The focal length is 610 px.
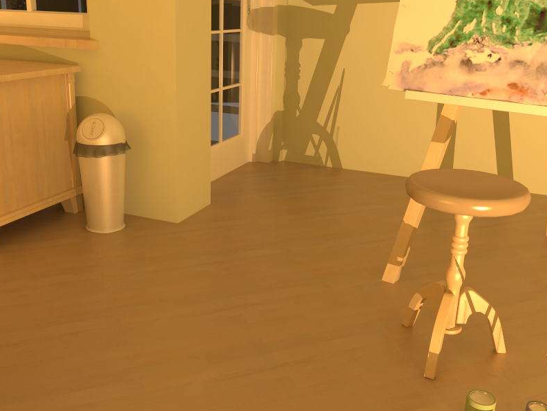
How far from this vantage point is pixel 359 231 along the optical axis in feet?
9.66

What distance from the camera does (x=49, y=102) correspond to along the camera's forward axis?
9.13 feet

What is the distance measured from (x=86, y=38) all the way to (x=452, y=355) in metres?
2.20

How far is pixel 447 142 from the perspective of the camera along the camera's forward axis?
89.8 inches

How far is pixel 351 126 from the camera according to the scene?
395cm

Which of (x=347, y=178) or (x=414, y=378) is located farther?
(x=347, y=178)

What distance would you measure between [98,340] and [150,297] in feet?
1.03

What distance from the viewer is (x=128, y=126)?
2914 mm

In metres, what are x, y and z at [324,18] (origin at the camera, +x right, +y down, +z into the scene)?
(0.32, -1.17, 3.82)

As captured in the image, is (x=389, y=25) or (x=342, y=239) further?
(x=389, y=25)

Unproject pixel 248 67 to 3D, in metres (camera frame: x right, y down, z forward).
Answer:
(-0.16, -0.88, 3.91)

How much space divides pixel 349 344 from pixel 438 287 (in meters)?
0.33

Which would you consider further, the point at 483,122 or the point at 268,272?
the point at 483,122

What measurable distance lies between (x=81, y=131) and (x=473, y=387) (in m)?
1.88

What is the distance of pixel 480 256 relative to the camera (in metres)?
2.70

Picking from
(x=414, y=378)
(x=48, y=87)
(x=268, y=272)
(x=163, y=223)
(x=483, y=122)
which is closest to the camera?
(x=414, y=378)

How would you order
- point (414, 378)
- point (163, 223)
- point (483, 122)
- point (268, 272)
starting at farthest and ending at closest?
point (483, 122)
point (163, 223)
point (268, 272)
point (414, 378)

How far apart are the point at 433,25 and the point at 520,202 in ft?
2.75

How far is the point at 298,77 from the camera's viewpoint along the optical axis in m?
3.99

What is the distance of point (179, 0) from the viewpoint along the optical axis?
2.67m

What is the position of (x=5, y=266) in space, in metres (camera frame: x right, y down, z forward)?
(-1.06, 0.24, 2.43)

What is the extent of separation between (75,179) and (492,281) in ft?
6.49

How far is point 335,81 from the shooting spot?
12.8 feet
